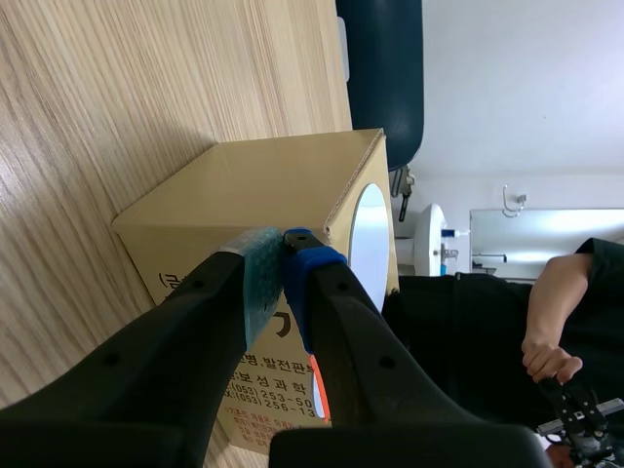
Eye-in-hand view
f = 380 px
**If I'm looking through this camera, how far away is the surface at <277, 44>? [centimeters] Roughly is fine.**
Estimated at 33 centimeters.

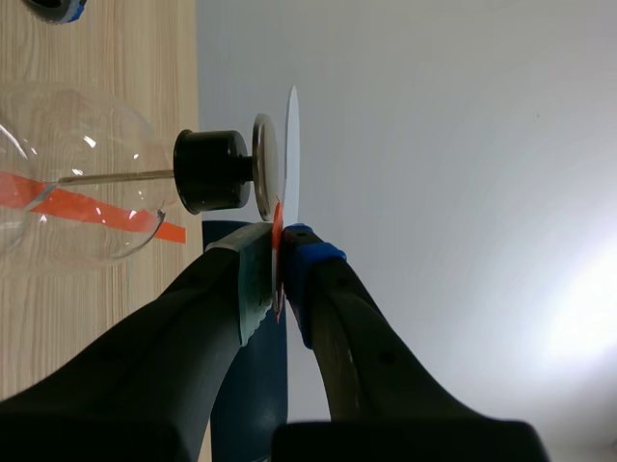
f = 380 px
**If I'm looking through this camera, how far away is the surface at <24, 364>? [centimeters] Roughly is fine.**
Estimated at 22 centimeters.

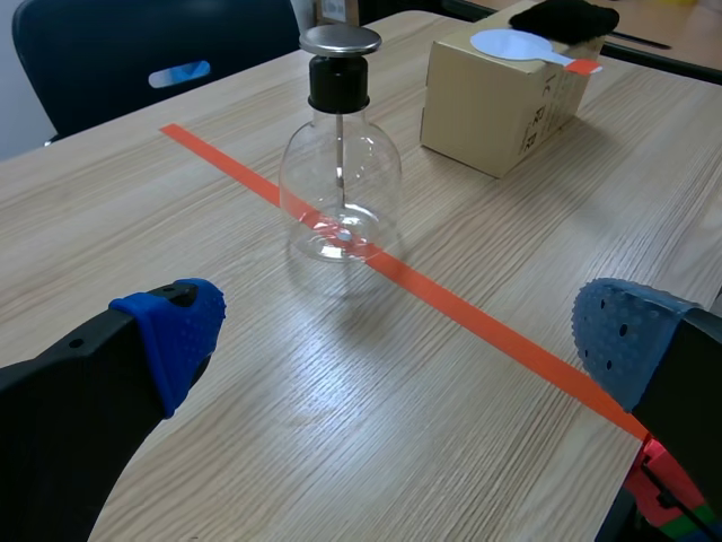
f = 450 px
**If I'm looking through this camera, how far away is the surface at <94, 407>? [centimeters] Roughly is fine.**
Estimated at 7 centimeters.

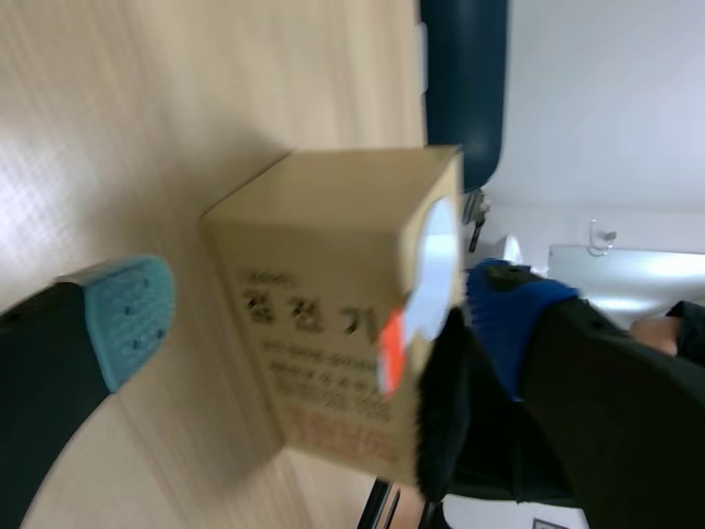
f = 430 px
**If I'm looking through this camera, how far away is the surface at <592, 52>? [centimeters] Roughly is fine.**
Estimated at 133 centimeters.

